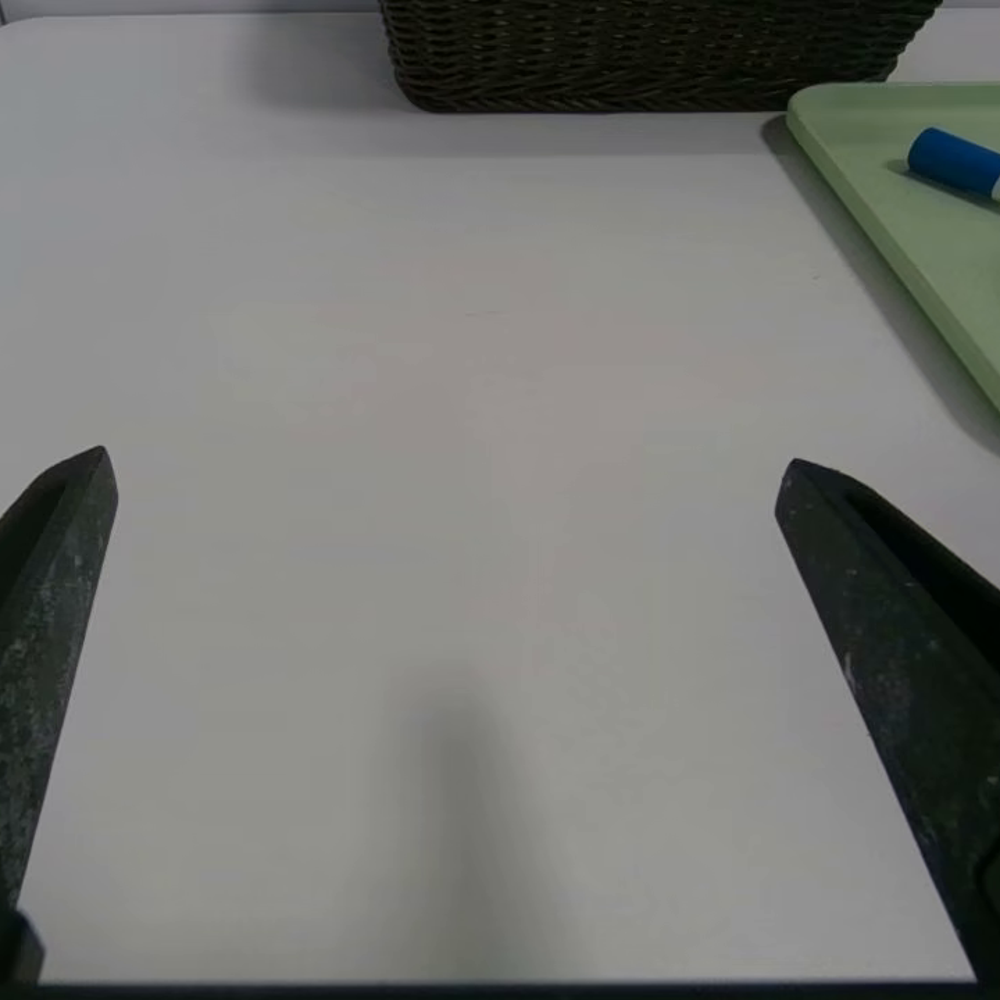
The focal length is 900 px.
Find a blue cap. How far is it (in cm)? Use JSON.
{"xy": [947, 157], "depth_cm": 35.7}
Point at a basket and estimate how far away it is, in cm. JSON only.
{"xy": [484, 53], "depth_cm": 40.5}
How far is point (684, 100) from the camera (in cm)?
42.7
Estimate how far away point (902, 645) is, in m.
0.094
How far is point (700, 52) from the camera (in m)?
0.407
